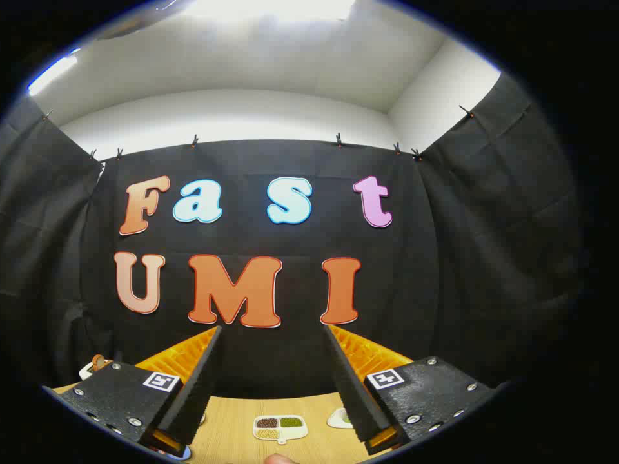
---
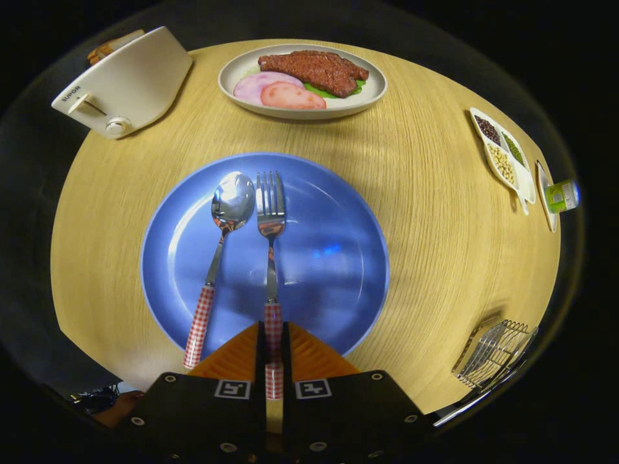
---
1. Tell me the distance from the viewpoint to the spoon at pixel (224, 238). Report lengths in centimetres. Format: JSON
{"value_cm": 17.1}
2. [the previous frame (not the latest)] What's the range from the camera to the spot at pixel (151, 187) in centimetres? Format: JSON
{"value_cm": 75.9}
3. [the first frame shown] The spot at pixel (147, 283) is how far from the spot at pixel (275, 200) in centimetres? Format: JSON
{"value_cm": 66.3}
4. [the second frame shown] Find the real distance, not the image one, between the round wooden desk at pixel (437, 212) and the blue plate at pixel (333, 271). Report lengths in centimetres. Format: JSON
{"value_cm": 12.8}
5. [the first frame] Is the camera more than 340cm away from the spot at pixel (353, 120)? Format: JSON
{"value": false}
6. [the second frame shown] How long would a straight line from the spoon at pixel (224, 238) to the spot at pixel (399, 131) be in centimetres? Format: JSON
{"value_cm": 22.8}
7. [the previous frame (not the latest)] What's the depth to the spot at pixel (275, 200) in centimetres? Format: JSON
{"value_cm": 82.4}
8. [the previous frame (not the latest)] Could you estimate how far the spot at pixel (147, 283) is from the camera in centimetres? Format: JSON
{"value_cm": 64.5}
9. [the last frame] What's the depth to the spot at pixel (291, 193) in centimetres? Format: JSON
{"value_cm": 17.6}
